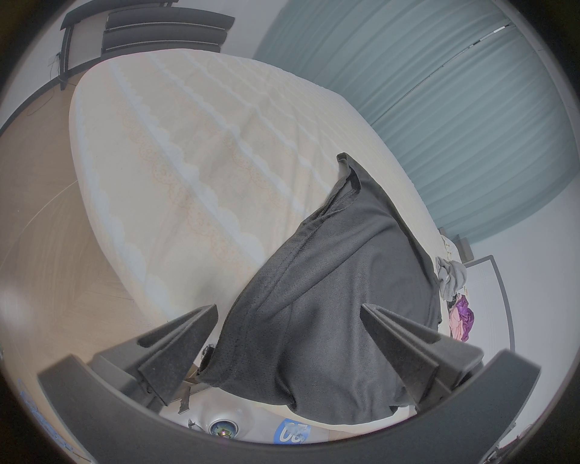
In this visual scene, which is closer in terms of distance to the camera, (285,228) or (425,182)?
(285,228)

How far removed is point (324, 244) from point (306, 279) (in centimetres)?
4.5

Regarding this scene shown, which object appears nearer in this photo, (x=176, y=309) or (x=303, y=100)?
(x=176, y=309)

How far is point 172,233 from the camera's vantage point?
0.10m

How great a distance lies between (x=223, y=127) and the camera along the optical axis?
155 mm

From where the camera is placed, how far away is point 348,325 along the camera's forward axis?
0.473ft

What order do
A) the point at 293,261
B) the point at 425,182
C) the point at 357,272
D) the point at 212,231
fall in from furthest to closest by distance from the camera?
the point at 425,182 → the point at 357,272 → the point at 293,261 → the point at 212,231

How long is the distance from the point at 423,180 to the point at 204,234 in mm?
1795

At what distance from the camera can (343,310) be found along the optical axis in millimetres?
148

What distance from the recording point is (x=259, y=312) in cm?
10.6

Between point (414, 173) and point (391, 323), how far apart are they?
5.648 feet

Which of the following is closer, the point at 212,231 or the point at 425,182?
the point at 212,231

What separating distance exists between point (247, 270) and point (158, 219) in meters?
0.08

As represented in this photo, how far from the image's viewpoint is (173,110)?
12.5cm

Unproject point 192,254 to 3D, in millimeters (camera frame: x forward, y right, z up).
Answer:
(100, -69, -16)

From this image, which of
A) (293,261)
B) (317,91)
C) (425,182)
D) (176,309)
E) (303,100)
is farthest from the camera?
(425,182)

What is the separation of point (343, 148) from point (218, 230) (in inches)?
13.52

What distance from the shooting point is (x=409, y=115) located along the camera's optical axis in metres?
0.94

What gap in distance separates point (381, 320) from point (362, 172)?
0.30 meters

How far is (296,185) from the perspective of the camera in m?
0.18

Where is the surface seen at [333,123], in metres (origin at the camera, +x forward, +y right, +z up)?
(0.390, 0.127, 0.316)

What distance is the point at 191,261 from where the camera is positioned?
0.10 meters

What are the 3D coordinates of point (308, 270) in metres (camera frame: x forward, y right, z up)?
(0.142, 0.018, -0.035)
